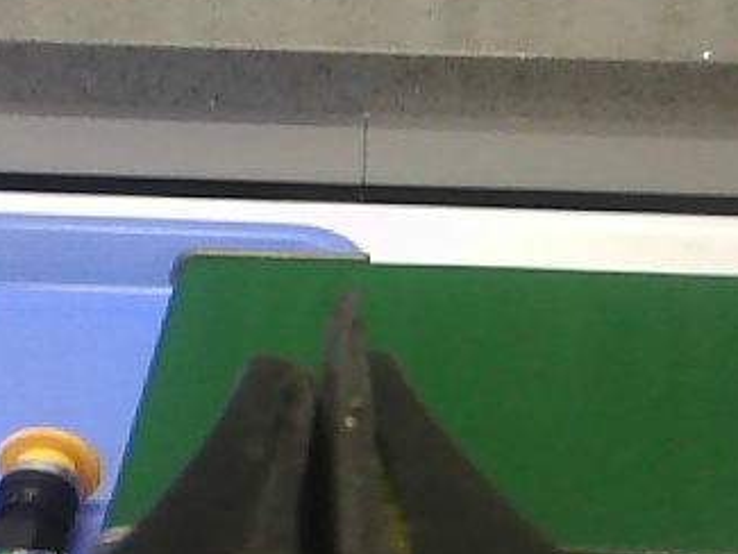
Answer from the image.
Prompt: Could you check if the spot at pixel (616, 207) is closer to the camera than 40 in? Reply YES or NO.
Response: YES

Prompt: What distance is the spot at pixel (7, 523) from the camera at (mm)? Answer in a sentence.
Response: The range from the camera to the spot at pixel (7, 523) is 374 mm.

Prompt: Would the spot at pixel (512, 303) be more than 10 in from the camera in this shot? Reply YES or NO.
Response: YES

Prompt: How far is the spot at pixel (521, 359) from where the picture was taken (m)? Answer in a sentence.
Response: The spot at pixel (521, 359) lies at roughly 0.41 m from the camera.

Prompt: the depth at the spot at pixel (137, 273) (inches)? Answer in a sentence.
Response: Relative to the camera, the spot at pixel (137, 273) sits at a depth of 21 in.

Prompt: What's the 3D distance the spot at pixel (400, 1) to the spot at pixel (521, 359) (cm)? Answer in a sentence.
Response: The spot at pixel (521, 359) lies at a distance from the spot at pixel (400, 1) of about 33 cm.

